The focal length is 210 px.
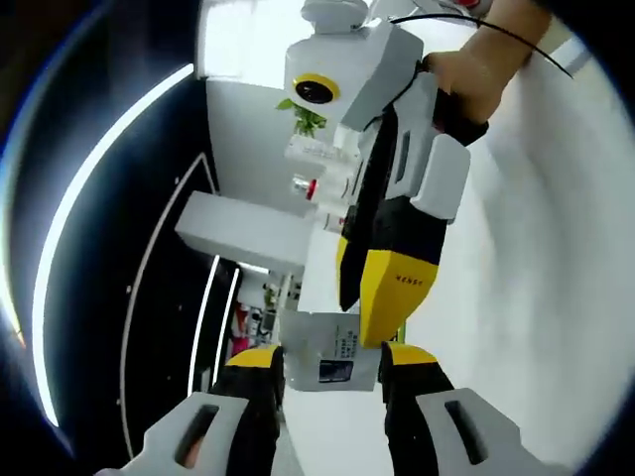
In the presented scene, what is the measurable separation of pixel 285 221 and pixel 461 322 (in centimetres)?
285.4

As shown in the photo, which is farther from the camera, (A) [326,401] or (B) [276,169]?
(B) [276,169]

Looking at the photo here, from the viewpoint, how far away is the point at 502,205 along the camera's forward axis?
0.120 meters

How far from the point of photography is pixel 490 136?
13.1 cm

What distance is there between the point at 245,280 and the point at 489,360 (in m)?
5.013

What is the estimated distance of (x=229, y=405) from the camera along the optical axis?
0.162 feet

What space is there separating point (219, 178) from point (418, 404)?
154.12 inches

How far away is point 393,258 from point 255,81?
8.564ft

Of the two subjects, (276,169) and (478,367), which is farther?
(276,169)

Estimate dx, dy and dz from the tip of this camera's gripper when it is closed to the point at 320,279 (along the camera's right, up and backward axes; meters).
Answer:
(-0.016, -0.045, -0.547)

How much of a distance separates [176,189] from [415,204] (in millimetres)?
3064

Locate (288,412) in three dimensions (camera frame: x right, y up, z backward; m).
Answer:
(-0.147, -0.619, -0.612)

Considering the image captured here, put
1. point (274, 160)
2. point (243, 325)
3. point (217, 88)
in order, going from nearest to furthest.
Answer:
point (217, 88) → point (274, 160) → point (243, 325)

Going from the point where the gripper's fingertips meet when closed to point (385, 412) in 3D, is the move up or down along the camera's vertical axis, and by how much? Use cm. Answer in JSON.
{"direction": "down", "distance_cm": 13.5}

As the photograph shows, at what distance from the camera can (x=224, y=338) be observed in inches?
156.76

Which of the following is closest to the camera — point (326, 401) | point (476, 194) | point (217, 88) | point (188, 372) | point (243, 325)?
point (476, 194)

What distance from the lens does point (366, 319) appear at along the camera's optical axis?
0.297 ft

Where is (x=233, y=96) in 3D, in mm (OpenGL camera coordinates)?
(-1126, 1847, -1845)

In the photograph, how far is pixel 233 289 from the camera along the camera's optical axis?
14.409 feet

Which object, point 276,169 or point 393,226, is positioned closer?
point 393,226

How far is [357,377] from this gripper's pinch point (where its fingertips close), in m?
0.038

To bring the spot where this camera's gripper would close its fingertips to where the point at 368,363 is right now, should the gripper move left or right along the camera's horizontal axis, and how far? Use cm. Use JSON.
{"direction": "right", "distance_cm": 2.8}

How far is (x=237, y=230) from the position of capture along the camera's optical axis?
104.59 inches

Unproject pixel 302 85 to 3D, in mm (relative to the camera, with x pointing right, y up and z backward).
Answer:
(-14, 92, -91)

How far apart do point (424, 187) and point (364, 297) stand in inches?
2.08

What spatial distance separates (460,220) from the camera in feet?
0.550

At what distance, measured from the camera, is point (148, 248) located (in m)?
1.883
